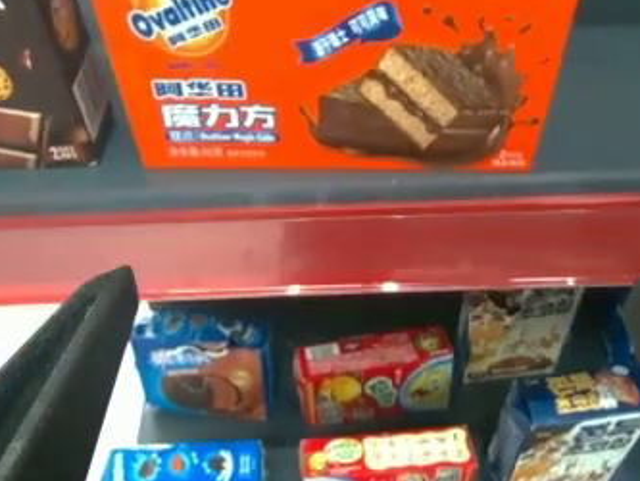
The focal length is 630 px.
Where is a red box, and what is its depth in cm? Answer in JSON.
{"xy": [379, 374], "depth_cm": 58.1}
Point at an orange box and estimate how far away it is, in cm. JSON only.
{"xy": [333, 72], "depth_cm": 23.6}
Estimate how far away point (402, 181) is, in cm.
26.3
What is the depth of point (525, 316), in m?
0.60
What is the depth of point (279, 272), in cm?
27.1
